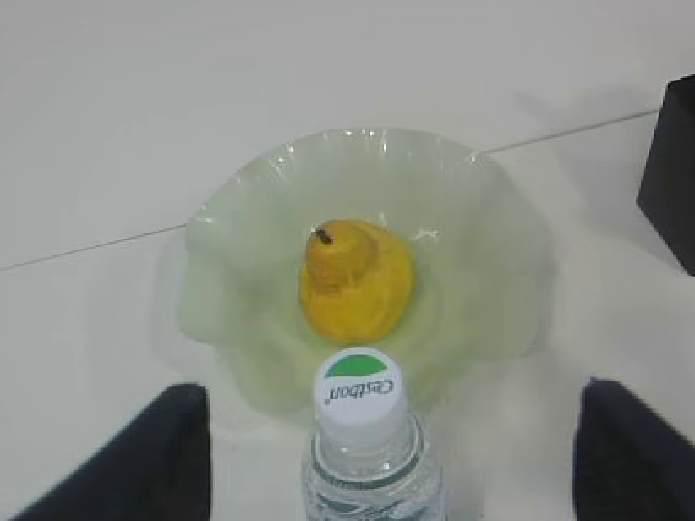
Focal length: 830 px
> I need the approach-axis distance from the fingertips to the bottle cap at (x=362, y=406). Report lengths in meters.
~0.135 m.
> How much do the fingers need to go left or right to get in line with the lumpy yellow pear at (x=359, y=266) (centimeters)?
Left by 1.4 cm.
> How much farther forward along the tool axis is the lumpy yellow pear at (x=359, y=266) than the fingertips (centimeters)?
~31.5 cm.
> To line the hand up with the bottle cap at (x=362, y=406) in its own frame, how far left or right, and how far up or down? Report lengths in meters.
Left by 0.008 m, down by 0.084 m.
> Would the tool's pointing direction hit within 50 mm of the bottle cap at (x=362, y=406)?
No.
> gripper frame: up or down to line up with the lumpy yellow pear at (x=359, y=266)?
Down.
